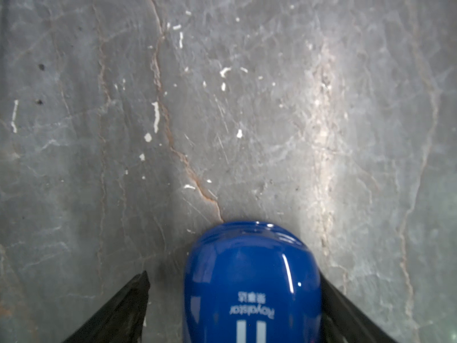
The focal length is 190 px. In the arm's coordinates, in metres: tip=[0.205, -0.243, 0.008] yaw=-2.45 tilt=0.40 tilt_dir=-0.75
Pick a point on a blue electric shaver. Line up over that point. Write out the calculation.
Blue electric shaver: pixel (251, 282)
Where the gripper would land: (226, 281)
Error right in the image ≈ 0.011 m
Error up in the image ≈ 0.016 m
Image right, in the arm's axes = (cos(yaw), sin(yaw)) = (cos(-2.45), sin(-2.45)) = (-0.770, -0.638)
Image up, in the arm's axes = (-sin(yaw), cos(yaw)) = (0.638, -0.770)
Move = error right × image right + error up × image up = 0.011 × (-0.770, -0.638) + 0.016 × (0.638, -0.770) = (0.002, -0.019) m
Target = tip + move = (0.205, -0.243) + (0.002, -0.019) = (0.207, -0.262) m
Distance to move = √(0.002² + (-0.019)²) = 0.019 m
Lined up before the move (within 0.02 m)? 0.019 < 0.02, so yes
